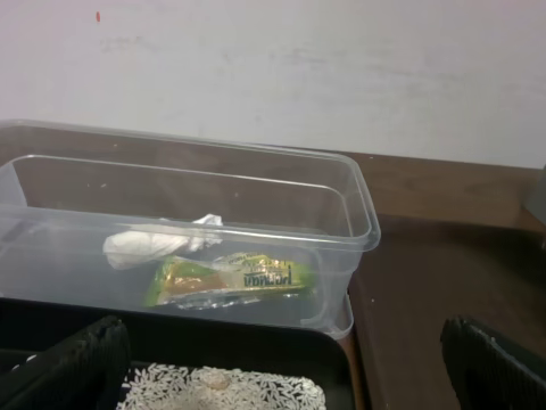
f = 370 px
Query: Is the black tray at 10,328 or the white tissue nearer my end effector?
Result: the white tissue
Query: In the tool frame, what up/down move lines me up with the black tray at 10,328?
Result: 10.8 cm down
